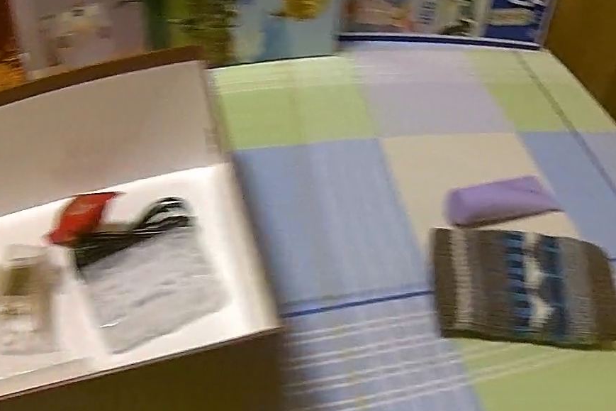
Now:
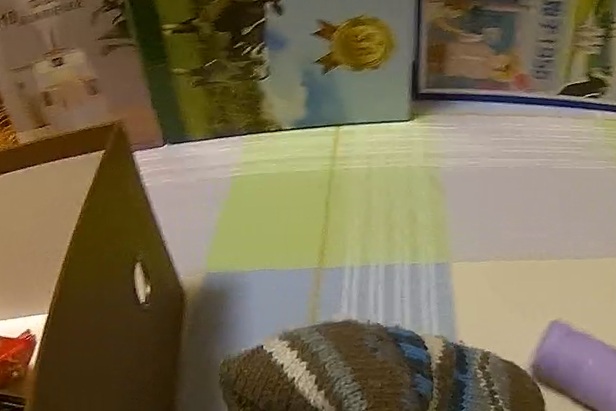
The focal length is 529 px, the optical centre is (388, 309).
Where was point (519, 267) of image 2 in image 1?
[423, 139]
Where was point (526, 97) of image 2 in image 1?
[413, 36]
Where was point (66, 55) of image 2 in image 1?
[86, 7]
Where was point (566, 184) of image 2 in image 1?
[446, 92]
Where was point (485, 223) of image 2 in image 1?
[397, 116]
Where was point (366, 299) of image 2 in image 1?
[331, 162]
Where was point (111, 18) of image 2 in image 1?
out of view
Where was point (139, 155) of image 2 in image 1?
hidden
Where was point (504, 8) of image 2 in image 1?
out of view
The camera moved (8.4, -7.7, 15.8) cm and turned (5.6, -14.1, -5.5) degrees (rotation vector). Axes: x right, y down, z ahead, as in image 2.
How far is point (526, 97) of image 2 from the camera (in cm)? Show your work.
Match in image 1: (413, 36)
Lens distortion: too large to triangulate
Depth by eye ~ 42.4 cm
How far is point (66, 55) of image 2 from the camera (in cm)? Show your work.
Match in image 1: (86, 7)
Lens distortion: too large to triangulate
Depth by eye ~ 30.8 cm
